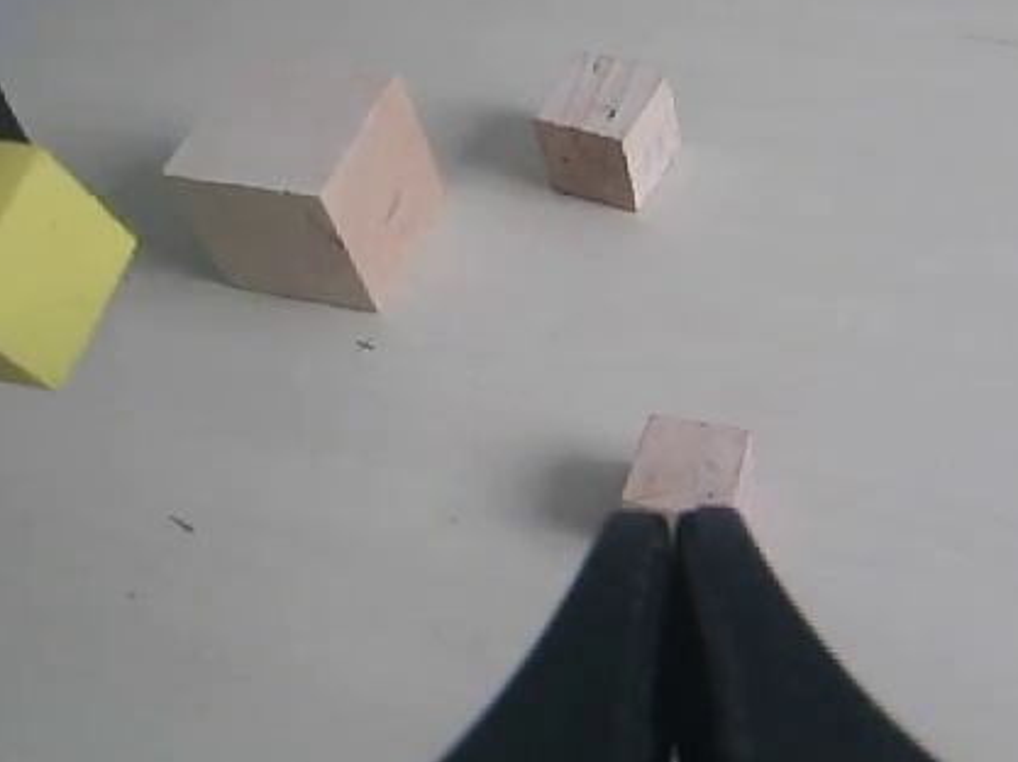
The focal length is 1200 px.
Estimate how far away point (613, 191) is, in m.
0.57
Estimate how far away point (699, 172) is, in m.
0.59
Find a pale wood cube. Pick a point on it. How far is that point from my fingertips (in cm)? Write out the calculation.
Where the fingertips would meet: at (674, 603), depth ≈ 12.0 cm
Pale wood cube: at (311, 189), depth ≈ 49.8 cm
Forward = object depth − fingertip depth = 49.8 − 12.0 = 37.8 cm
Right of the fingertips ≈ -14.5 cm
Down from the fingertips ≈ -6.5 cm
Distance = √(forward² + right² + down²) = √(37.8² + (-14.5)² + (-6.5)²) = 41.0 cm
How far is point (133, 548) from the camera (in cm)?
49.3
